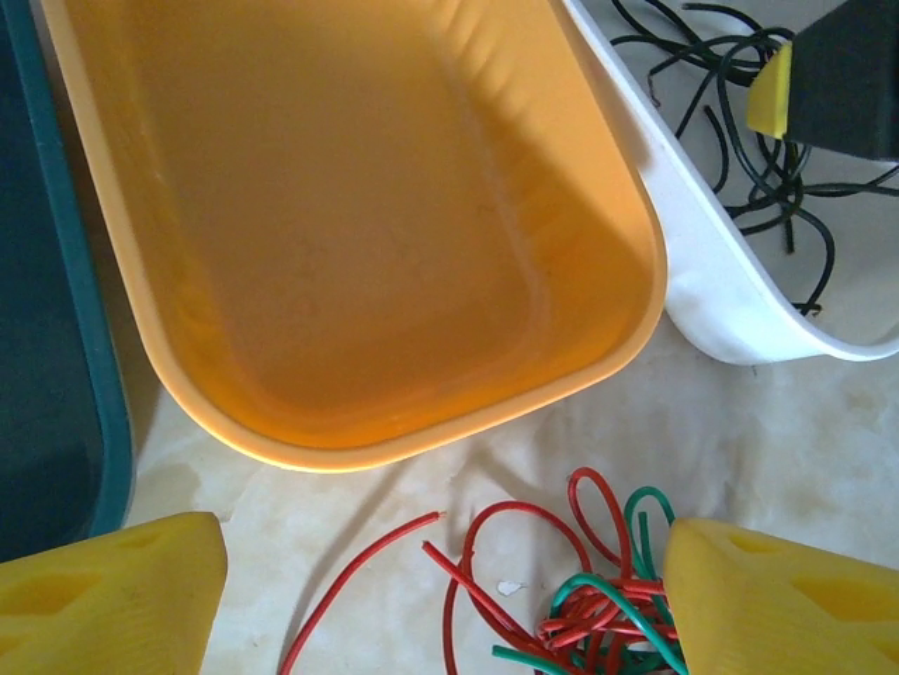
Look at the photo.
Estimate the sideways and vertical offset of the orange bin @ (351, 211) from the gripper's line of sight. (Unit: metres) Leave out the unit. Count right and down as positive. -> [-0.04, -0.02]
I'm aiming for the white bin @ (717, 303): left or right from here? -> right
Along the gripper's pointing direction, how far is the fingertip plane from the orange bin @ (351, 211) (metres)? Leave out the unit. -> 0.16
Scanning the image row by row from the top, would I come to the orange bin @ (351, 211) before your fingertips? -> yes
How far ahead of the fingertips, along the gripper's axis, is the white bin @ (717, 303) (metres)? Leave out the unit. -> 0.14
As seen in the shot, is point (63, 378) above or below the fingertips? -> above
